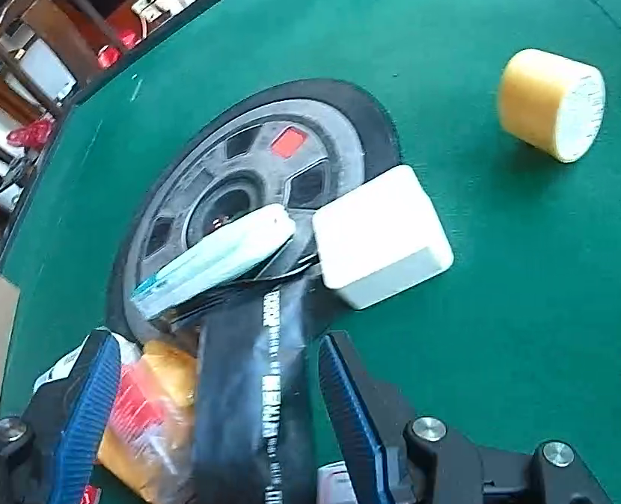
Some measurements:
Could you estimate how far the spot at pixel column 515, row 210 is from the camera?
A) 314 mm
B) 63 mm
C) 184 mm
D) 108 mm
C
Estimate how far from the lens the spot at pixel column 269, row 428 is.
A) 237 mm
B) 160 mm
B
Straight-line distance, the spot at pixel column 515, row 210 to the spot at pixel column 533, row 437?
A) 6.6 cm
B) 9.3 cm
B
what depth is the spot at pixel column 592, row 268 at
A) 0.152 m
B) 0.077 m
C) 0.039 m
A
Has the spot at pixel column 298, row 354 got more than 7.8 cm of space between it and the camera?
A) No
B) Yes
B
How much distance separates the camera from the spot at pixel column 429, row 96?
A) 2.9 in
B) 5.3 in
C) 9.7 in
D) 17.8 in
C
